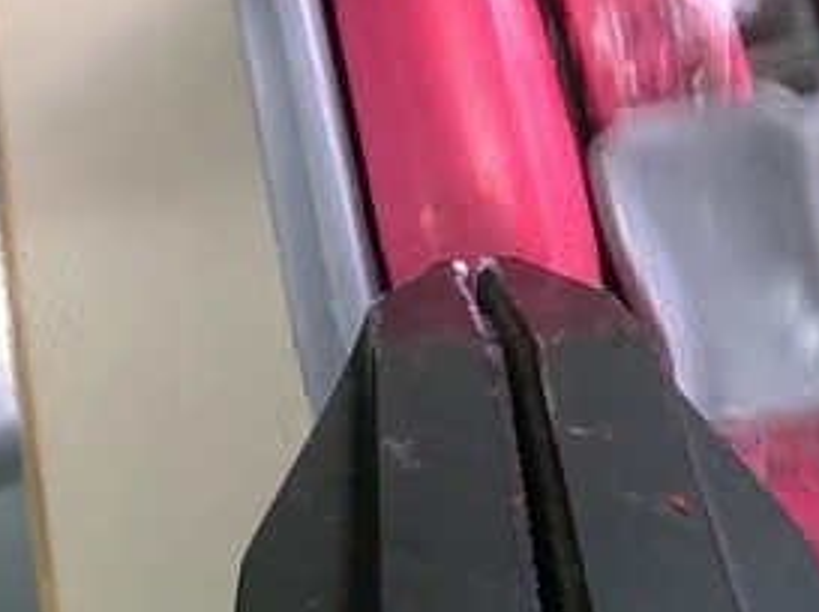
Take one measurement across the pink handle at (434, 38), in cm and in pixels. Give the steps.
Physical span ≈ 2.2 cm
Opposite edges: (341, 57), (544, 17)
Span in pixels = √((544 − 341)² + (57 − 17)²) = 207 px
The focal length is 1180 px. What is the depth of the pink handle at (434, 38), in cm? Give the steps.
Depth = focal length × physical span ÷ span in pixels = 1180 × 2.2 ÷ 207 = 12.5 cm
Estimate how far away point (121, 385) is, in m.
0.140
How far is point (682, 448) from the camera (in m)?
0.067
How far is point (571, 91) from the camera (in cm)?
12.6
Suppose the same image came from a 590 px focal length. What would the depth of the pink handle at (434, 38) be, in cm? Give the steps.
Depth = focal length × physical span ÷ span in pixels = 590 × 2.2 ÷ 207 = 6.3 cm
